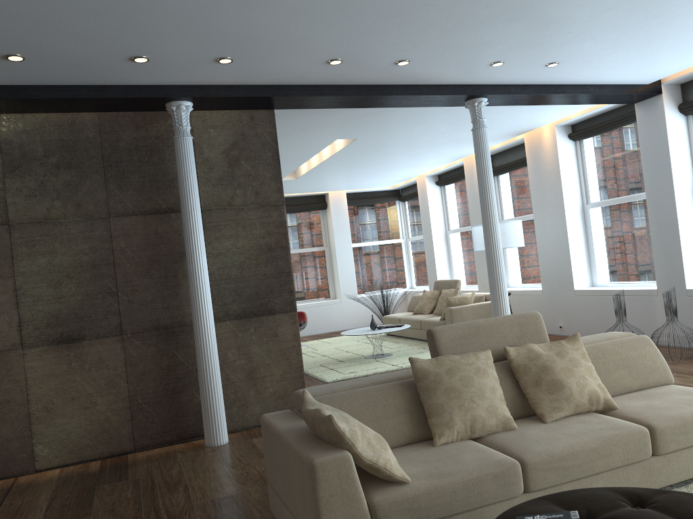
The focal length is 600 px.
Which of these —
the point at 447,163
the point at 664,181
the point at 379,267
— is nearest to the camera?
the point at 664,181

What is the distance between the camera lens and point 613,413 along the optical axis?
333 cm

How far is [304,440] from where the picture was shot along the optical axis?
273 cm

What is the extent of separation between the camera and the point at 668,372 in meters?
3.80

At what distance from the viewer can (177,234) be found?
527 centimetres

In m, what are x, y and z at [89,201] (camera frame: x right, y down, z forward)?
(-2.15, -0.49, 5.03)

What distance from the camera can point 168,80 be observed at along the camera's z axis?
4.79 metres

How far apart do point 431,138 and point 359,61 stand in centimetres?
361

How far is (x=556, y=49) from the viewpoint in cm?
512

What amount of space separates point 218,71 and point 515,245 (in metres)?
4.91

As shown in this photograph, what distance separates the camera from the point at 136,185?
517cm

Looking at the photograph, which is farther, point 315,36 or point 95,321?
point 95,321

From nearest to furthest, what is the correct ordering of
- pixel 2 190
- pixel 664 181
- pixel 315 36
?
pixel 315 36 → pixel 2 190 → pixel 664 181

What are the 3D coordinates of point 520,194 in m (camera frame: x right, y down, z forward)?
(2.87, -1.08, 9.89)

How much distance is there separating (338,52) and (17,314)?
3284 millimetres

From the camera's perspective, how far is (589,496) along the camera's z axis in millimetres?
2323

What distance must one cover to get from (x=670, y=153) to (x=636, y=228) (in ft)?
4.07

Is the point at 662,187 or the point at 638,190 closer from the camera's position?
the point at 662,187

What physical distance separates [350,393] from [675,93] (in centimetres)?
579

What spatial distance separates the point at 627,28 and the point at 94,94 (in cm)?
426

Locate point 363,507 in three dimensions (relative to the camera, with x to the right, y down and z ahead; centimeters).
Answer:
(7, 103, 250)

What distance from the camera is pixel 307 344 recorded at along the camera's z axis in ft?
36.1

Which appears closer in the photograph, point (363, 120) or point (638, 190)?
point (363, 120)
